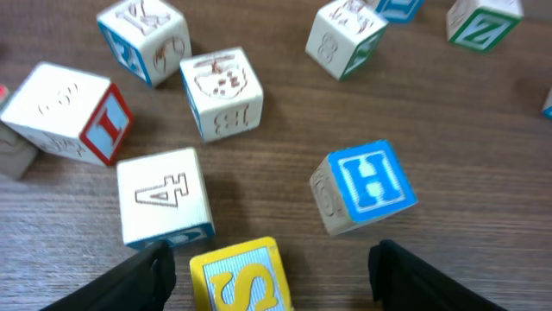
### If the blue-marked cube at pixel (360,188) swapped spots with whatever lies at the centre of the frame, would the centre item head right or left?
right

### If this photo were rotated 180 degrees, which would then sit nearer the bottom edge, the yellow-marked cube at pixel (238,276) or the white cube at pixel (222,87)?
the white cube

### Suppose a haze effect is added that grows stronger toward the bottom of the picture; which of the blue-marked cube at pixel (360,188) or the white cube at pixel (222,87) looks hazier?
the blue-marked cube

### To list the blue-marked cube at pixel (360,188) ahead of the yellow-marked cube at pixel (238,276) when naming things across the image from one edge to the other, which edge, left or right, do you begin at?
right

